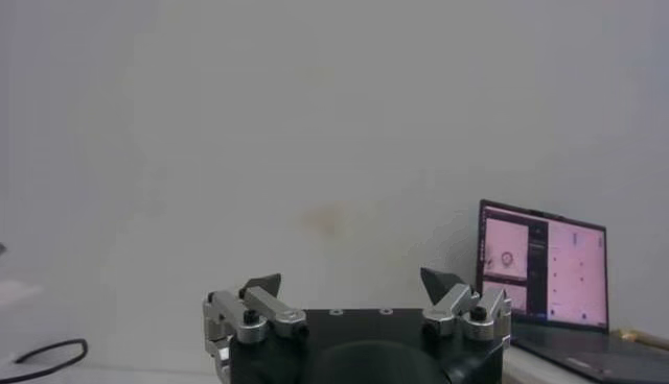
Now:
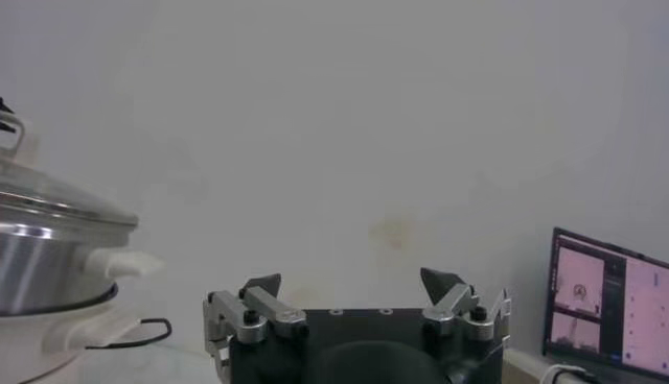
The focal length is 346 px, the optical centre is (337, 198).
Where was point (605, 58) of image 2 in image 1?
[519, 28]
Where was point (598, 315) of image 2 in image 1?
[524, 278]
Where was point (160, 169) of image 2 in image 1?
[59, 178]
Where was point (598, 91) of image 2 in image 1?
[515, 61]
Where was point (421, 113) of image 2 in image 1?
[341, 95]
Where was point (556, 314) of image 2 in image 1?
[486, 283]
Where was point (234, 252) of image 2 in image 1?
[154, 258]
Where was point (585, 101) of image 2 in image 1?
[504, 72]
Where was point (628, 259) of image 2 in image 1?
[550, 222]
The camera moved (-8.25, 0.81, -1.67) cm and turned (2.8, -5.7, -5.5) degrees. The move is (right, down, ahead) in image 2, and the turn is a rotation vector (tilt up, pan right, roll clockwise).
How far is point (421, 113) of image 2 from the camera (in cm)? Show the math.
Match in image 1: (341, 95)
Lens distortion: small
With the camera's turn undone = (341, 95) rotated by (-2.8, 5.7, 5.5) degrees = (384, 115)
Disparity in x = 384 - 421 = -37 px
Pixels from centre = 384 - 337 = 47 px
Depth = (focal length * move right - pixels from centre * move ahead) / disparity = (346 * (-8.25) - 47 * (-1.67)) / (-37) = (-2854.5 - (-78.49)) / (-37) = -2776.01 / (-37) = 75.0 cm
